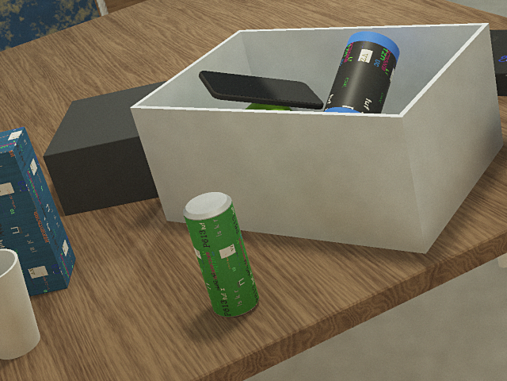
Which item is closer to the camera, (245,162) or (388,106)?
(245,162)

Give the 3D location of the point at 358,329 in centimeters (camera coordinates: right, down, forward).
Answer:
(26.0, 34.3, 223.4)

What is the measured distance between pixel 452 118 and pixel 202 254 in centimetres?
33.4

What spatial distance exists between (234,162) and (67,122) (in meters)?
0.376

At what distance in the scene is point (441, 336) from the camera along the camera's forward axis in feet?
7.005

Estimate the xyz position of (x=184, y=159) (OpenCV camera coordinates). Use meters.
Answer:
(-0.087, -0.040, 1.142)

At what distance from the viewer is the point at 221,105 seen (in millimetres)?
1295

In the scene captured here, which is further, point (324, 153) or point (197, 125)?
point (197, 125)

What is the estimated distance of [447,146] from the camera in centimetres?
103.6

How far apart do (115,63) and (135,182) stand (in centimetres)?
68.0

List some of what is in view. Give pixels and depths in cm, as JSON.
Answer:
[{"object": "box", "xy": [32, 217], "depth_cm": 108.1}, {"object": "phone", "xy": [260, 90], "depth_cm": 116.8}]

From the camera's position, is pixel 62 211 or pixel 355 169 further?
pixel 62 211

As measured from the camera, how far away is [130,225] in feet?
4.066

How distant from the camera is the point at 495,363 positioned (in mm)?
2008

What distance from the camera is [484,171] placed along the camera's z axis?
3.733ft

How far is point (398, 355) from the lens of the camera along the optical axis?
83.13 inches

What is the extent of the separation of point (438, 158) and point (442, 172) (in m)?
0.021

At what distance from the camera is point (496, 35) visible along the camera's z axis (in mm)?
1435
